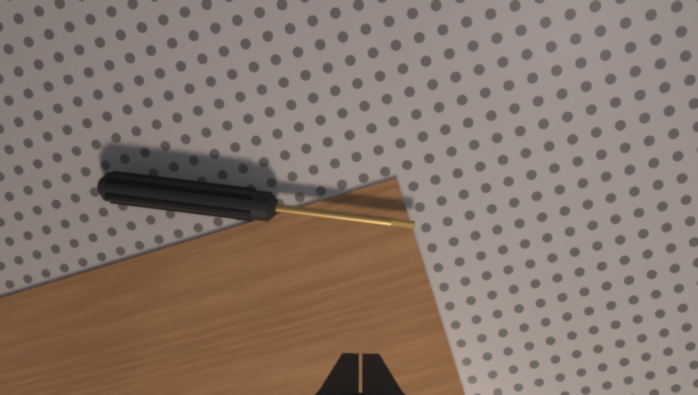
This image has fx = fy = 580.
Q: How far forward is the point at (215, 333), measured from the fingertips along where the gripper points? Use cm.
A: 14.0 centimeters
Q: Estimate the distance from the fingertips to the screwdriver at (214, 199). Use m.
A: 0.139 meters
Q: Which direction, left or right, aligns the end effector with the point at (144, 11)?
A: left
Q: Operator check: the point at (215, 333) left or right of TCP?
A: left
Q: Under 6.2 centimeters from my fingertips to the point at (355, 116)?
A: nope
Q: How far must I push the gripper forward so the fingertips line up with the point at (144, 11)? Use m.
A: 0.134 meters
